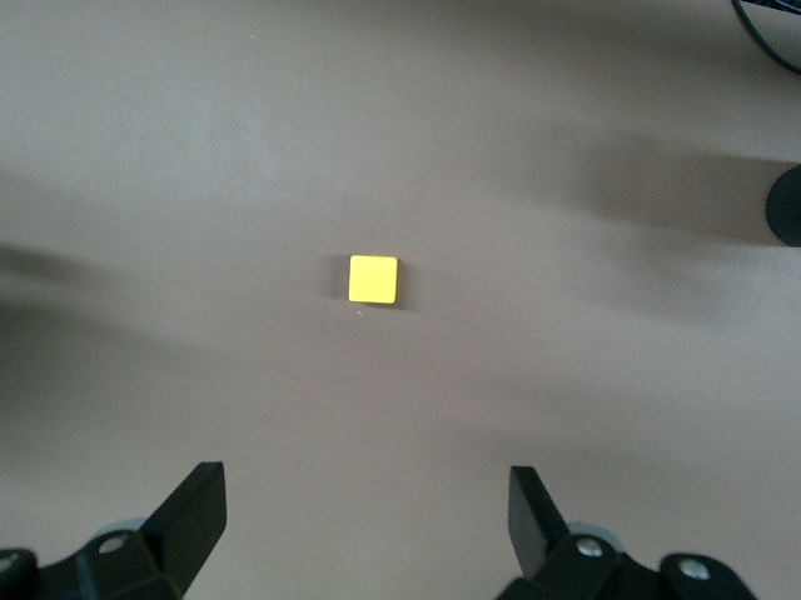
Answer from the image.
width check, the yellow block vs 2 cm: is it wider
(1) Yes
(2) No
(1) Yes
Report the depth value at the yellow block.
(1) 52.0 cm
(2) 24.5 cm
(1) 52.0 cm
